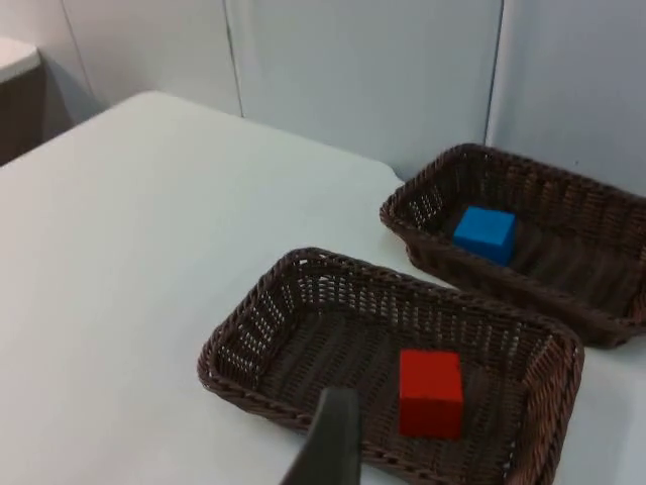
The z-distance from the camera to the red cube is 48.4 centimetres.
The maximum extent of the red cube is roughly 7.0 centimetres.
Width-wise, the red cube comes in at 4.9 centimetres.
